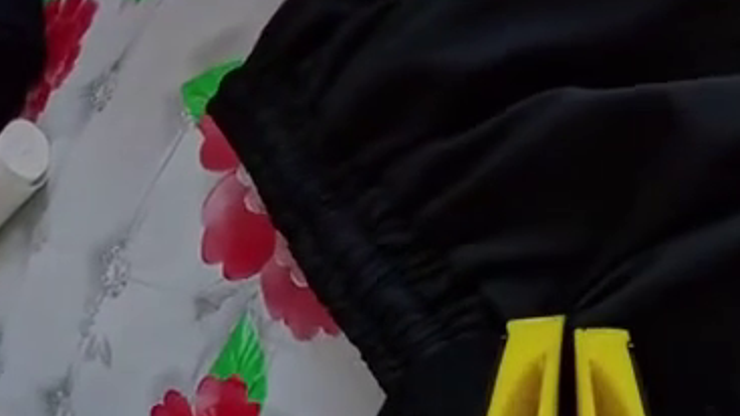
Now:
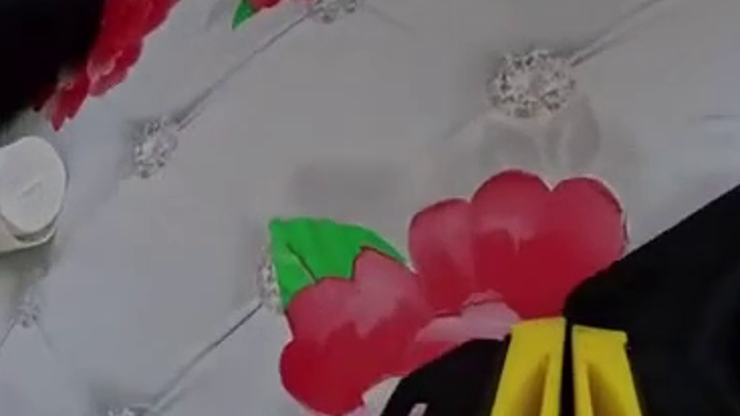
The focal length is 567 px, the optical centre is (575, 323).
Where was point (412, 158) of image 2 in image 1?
[254, 13]
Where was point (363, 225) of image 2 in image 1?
[233, 58]
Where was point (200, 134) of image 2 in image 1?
[131, 68]
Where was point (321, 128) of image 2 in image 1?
[201, 25]
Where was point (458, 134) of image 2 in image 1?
out of view
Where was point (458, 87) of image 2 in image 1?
out of view
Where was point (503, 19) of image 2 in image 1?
out of view
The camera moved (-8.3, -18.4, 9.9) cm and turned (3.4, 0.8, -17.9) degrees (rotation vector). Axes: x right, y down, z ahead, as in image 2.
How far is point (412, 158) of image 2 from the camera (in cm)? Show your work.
Same point in image 1: (254, 13)
Lens distortion: too large to triangulate
Depth ~ 23.9 cm
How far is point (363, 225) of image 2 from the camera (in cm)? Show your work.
Same point in image 1: (233, 58)
Lens distortion: too large to triangulate
Depth ~ 23.7 cm
